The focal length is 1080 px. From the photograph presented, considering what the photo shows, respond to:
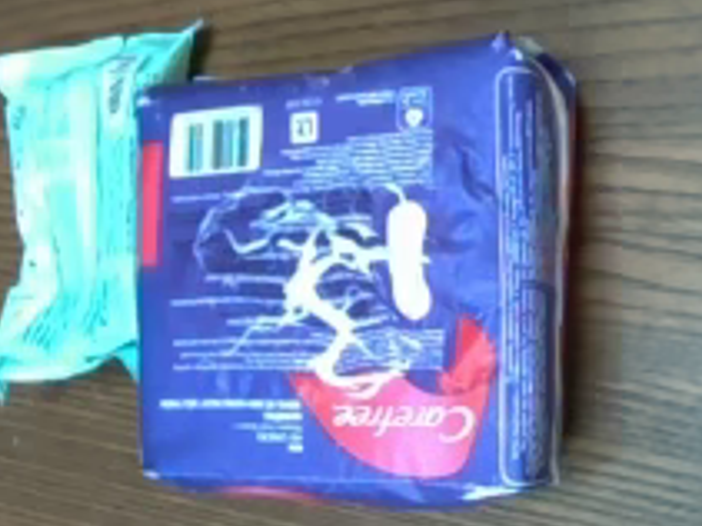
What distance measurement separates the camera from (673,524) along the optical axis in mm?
302

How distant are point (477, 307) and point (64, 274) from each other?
0.17 m

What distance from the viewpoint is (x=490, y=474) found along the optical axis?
27.1 centimetres

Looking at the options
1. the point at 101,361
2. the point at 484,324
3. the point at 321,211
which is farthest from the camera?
the point at 101,361

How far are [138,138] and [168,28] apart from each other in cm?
8.4

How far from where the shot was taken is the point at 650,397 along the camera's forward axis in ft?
1.01

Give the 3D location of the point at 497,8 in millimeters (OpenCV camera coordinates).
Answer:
(47, -81, 340)

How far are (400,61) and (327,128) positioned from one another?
2.7 centimetres

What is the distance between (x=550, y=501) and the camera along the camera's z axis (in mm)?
321

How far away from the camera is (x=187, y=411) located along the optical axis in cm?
32.2

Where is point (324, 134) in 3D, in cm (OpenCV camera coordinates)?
(-0.6, -3.5, 30.1)

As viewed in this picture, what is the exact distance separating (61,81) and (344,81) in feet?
0.46

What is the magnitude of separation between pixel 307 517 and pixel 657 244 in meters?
0.15

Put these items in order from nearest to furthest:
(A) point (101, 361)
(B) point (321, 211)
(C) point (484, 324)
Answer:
(C) point (484, 324) < (B) point (321, 211) < (A) point (101, 361)

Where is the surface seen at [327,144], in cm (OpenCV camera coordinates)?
(-0.5, -3.2, 30.1)

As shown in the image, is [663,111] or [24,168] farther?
[24,168]

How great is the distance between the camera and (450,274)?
27.9 cm

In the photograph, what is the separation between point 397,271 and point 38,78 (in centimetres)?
18.9

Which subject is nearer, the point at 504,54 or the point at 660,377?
the point at 504,54

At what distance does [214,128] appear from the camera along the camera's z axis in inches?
12.64

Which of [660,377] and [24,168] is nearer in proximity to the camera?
[660,377]

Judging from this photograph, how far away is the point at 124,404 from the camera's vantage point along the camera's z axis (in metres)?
0.41

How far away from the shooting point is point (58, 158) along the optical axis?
1.277ft
